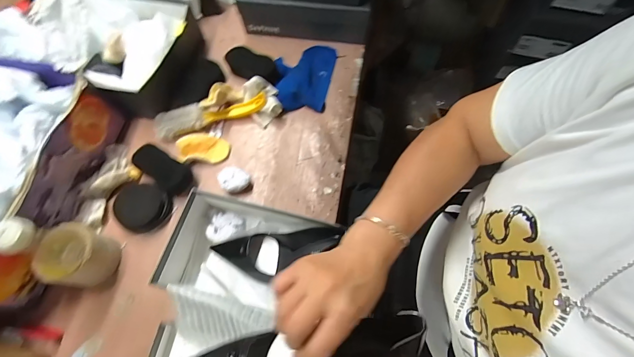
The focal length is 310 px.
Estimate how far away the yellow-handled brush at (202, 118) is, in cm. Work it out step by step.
Edges: (155, 130), (266, 97)
True size parallel to the image plane: about 24.0 cm
Size in the image = sqrt((266 - 155)^2 + (130 - 97)^2) = 116 px
Distance from the camera = focal length * true size / size in the image = 310 * 24.0 / 116 = 64.1 cm
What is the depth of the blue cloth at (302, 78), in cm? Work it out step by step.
Edges: (316, 45), (316, 111)
True size parallel to the image plane: about 14.6 cm
Size in the image = 111 - 45 = 66 px
Distance from the camera = focal length * true size / size in the image = 310 * 14.6 / 66 = 68.6 cm
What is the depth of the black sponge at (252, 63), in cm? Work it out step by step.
Edges: (225, 54), (280, 77)
True size parallel to the image plane: about 13.1 cm
Size in the image = sqrt((280 - 225)^2 + (77 - 54)^2) = 60 px
Distance from the camera = focal length * true size / size in the image = 310 * 13.1 / 60 = 67.7 cm
